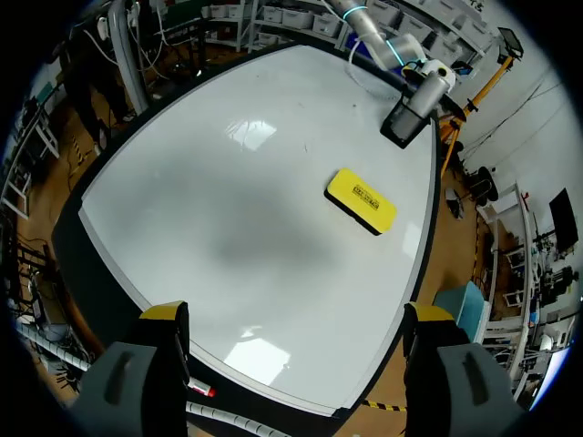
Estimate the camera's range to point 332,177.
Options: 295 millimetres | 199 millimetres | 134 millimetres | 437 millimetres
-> 295 millimetres
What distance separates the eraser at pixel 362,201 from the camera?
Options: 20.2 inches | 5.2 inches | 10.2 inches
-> 10.2 inches
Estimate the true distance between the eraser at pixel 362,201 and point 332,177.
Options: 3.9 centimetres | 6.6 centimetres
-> 6.6 centimetres
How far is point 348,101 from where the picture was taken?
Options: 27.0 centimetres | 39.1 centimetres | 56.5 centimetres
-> 39.1 centimetres
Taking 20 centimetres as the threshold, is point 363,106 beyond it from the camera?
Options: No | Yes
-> Yes
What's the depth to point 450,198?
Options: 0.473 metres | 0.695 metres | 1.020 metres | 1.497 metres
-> 1.497 metres
